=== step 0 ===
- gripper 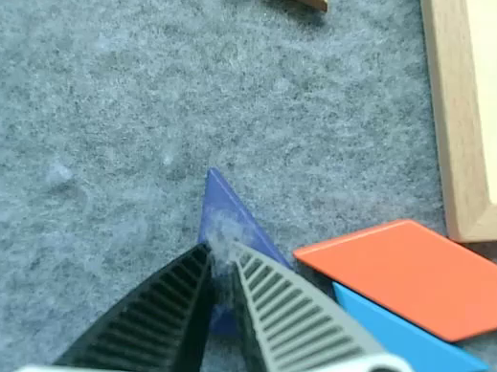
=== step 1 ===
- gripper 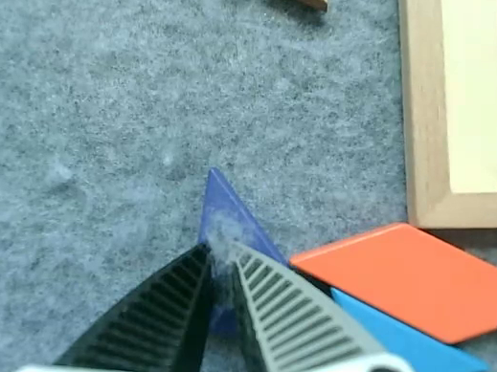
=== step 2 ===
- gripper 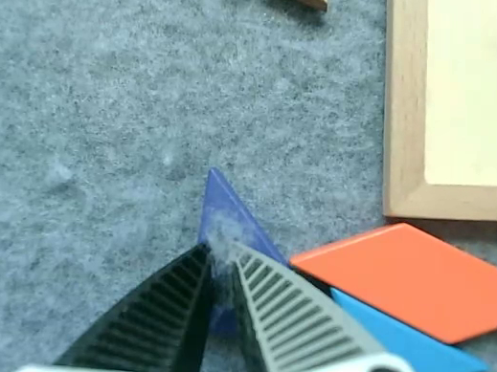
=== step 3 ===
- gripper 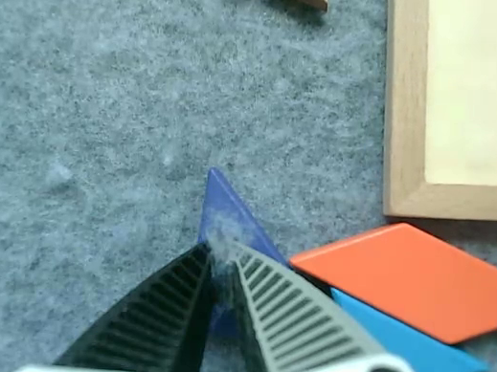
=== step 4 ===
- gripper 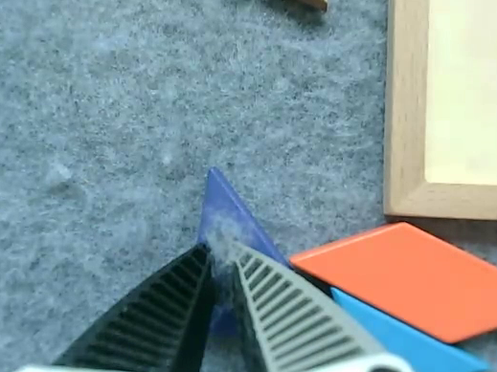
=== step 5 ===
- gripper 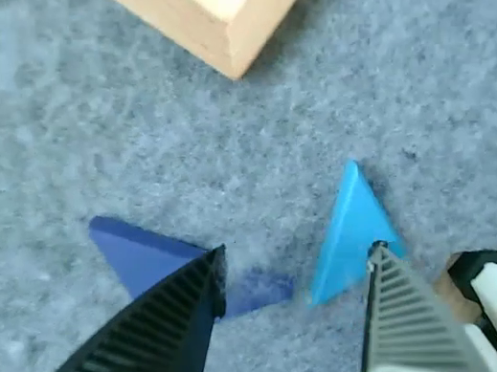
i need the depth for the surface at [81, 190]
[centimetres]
12.9
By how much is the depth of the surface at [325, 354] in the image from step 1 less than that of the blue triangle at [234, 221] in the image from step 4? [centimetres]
4.4
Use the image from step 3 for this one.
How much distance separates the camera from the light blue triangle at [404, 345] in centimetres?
11.8
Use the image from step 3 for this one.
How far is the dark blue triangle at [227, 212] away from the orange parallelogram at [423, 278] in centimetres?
5.7
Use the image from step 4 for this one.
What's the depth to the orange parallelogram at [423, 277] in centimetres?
11.8
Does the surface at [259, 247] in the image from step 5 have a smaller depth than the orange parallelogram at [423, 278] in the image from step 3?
No.
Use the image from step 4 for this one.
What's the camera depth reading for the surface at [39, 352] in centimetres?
13.4
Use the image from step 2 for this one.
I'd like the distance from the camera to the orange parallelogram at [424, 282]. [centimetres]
11.8
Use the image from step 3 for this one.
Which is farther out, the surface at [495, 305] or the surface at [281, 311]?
surface at [495, 305]
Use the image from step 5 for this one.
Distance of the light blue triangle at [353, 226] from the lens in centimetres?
13.1
